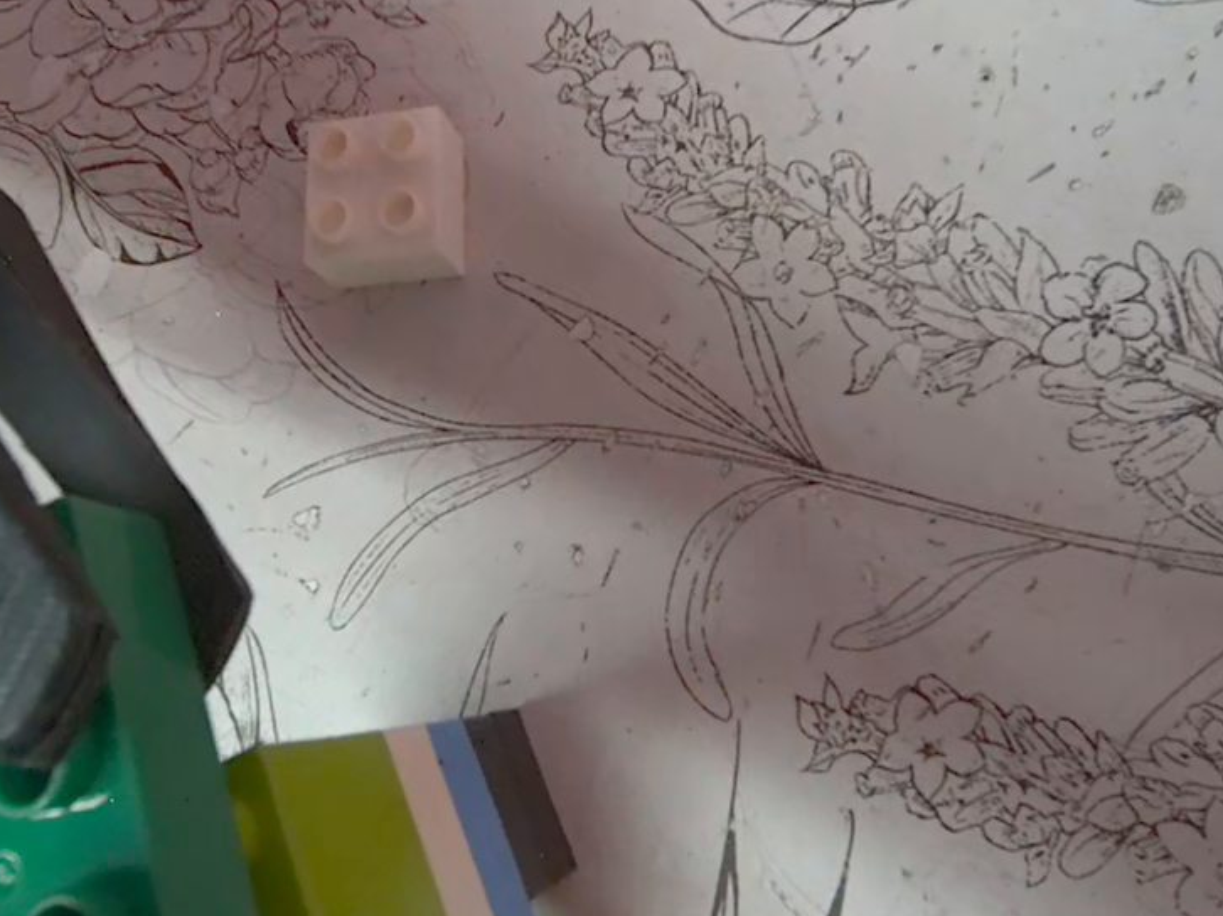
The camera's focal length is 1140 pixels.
The square white brick at (x=376, y=162) is approximately 3 centimeters in width.
Out of the square white brick at (x=376, y=162) and the long dark green studded brick at (x=61, y=884), the one further from the camera is the square white brick.
